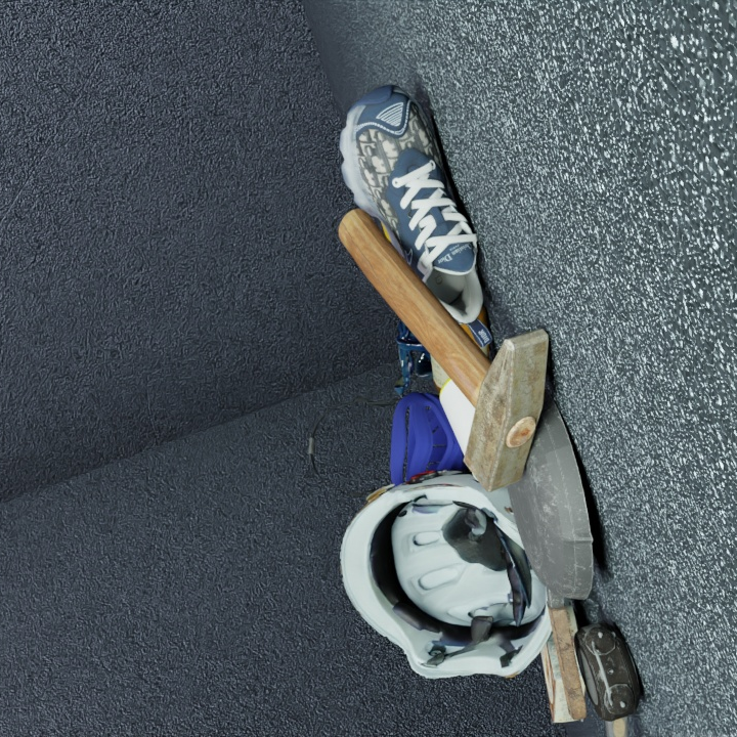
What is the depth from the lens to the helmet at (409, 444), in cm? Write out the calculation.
Edge pixels: (305, 451), (455, 436)
Real size parallel to the image plane: about 19.5 cm
Apparent size = sqrt((455 - 305)^2 + (451 - 436)^2) = 151 px
Focal length: about 940 px
Depth = focal length * real size / apparent size = 940 * 19.5 / 151 = 121.4 cm
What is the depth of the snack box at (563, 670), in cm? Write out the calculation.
Edge pixels: (555, 606), (569, 722)
Real size parallel to the image plane: about 14.4 cm
Apparent size = sqrt((569 - 555)^2 + (722 - 606)^2) = 117 px
Depth = focal length * real size / apparent size = 940 * 14.4 / 117 = 115.7 cm
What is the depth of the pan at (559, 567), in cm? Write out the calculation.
Edge pixels: (534, 443), (584, 716)
Real size parallel to the image plane: about 26.0 cm
Apparent size = sqrt((584 - 534)^2 + (716 - 443)^2) = 278 px
Depth = focal length * real size / apparent size = 940 * 26.0 / 278 = 87.9 cm
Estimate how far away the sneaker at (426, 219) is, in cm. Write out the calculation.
Edge pixels: (376, 88), (489, 354)
Real size parallel to the image plane: about 28.3 cm
Apparent size = sqrt((489 - 376)^2 + (354 - 88)^2) = 289 px
Depth = focal length * real size / apparent size = 940 * 28.3 / 289 = 92.0 cm
